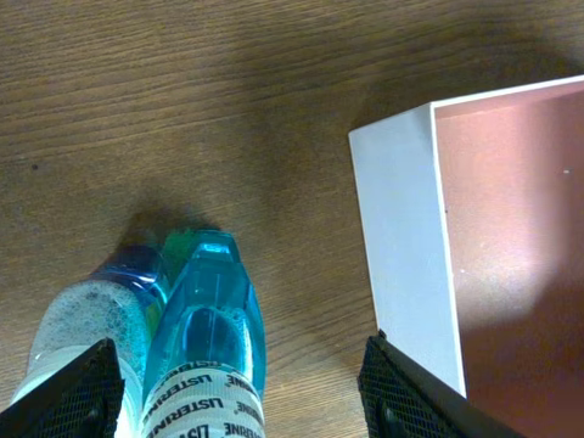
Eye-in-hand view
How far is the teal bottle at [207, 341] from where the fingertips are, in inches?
0.7 inches
